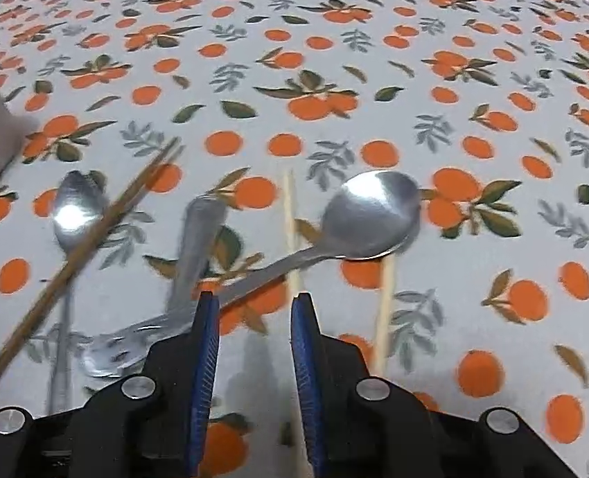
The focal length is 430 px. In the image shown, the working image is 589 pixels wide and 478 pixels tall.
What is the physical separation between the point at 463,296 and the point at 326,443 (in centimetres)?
12.4

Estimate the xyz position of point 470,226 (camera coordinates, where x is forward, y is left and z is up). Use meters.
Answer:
(0.199, -0.087, 0.005)

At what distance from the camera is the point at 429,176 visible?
0.219 m

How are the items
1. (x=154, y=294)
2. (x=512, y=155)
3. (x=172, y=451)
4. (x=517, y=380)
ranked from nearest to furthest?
(x=172, y=451)
(x=517, y=380)
(x=154, y=294)
(x=512, y=155)

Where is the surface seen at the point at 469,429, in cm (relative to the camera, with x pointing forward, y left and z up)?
(7.5, -3.6, -3.9)

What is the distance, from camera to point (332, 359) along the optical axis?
3.77 inches

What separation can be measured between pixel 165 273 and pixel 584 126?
29.2 cm

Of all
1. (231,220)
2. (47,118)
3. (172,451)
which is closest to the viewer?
(172,451)

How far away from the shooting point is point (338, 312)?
0.174 metres

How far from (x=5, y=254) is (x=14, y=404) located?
0.085 m

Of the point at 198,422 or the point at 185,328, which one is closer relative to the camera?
the point at 198,422

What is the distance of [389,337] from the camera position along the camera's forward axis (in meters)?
0.166

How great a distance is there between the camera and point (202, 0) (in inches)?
14.36

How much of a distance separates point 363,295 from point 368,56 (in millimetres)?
195

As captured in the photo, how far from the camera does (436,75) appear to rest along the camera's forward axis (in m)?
0.277

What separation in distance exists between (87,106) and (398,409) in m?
0.276

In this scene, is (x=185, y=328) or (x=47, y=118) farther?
(x=47, y=118)

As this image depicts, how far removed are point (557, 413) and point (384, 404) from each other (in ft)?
0.392

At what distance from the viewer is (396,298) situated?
17.7 cm

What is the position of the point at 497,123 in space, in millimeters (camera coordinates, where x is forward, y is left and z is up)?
(247, -133, 71)

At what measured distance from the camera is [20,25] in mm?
370

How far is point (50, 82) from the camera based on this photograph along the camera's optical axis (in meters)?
0.284

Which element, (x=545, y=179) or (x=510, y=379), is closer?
(x=510, y=379)
